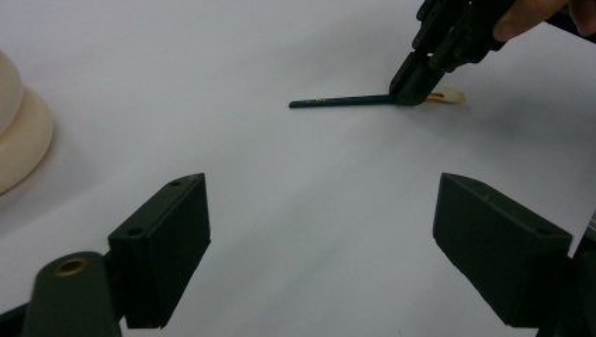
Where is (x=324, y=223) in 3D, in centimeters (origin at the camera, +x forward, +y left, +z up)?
(20.5, -1.7, -3.7)

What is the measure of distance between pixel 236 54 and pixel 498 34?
211 mm

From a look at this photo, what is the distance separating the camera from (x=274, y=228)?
7.82 inches

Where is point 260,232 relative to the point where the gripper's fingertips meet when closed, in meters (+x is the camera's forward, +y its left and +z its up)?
(0.082, 0.034, -0.033)

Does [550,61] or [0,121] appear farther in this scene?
[550,61]

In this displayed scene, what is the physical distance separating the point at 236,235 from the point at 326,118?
124 millimetres

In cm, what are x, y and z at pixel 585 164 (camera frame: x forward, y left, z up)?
(26.6, -25.2, 0.3)

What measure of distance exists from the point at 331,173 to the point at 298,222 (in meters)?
0.05

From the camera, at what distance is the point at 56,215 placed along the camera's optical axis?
18.5 cm

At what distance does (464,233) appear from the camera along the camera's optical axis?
0.09 metres

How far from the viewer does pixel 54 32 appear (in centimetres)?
27.6

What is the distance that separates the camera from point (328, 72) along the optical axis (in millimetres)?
292

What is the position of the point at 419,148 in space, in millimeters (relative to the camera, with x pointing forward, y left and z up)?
(253, -101, 17)

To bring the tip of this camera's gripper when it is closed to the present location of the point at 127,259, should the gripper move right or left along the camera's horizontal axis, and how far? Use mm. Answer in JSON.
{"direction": "left", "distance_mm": 47}

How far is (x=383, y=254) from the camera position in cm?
19.8

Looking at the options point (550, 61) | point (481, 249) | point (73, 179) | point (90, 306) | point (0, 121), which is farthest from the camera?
point (550, 61)

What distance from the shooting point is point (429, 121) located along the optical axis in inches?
10.71

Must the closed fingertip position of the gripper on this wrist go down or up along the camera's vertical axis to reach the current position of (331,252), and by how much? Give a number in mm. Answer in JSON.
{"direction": "down", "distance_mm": 46}

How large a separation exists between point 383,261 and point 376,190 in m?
0.05

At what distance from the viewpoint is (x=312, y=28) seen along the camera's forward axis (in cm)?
32.9

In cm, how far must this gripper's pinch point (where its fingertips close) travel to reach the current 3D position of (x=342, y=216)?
10.1

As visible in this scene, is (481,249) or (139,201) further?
(139,201)

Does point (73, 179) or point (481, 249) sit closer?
point (481, 249)

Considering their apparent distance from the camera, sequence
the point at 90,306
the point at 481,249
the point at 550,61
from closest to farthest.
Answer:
the point at 90,306, the point at 481,249, the point at 550,61

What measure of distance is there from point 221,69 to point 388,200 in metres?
0.18

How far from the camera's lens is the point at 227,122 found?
24.2 cm

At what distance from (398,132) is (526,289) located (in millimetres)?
203
